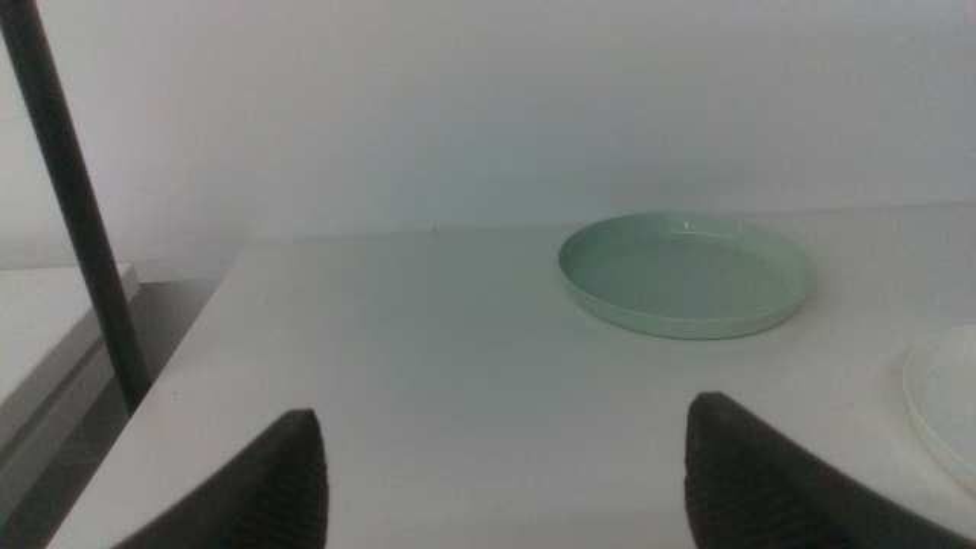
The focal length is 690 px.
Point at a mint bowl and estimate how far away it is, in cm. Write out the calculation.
Position in the image: (688, 275)
Edges: (559, 266), (814, 287)
Size in pixels = √((814 - 559)² + (287 - 266)²) = 256 px
Physical size ≈ 18.6 cm
Distance = focal length · physical size / size in pixels = 690 · 18.6 / 256 = 50.1 cm
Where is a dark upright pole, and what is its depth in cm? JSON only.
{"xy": [77, 214], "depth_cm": 37.7}
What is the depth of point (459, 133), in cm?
61.8
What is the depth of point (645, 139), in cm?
62.7
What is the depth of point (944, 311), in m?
0.490
